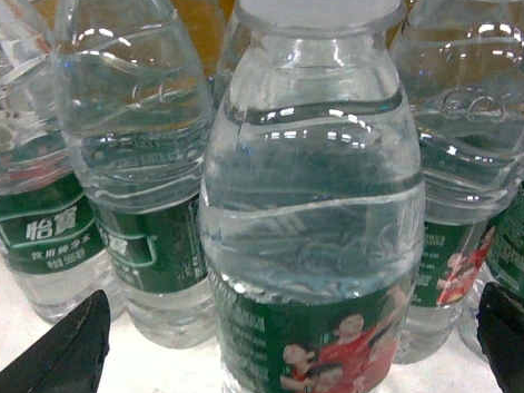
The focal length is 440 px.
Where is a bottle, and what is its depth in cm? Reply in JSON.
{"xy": [312, 205], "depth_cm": 9.5}
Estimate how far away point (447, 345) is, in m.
0.26
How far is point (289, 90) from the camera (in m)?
0.09
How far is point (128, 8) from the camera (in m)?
0.15
